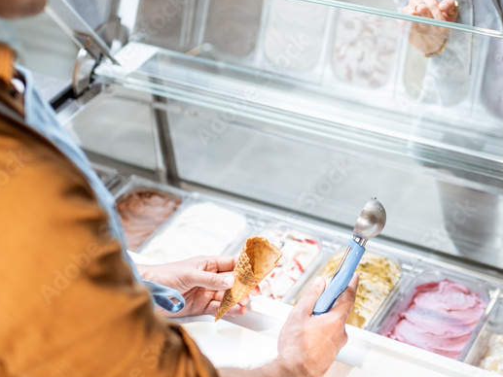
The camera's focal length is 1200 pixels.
physical length of the waffle ice cream cone at 249,270 (metres): 0.14
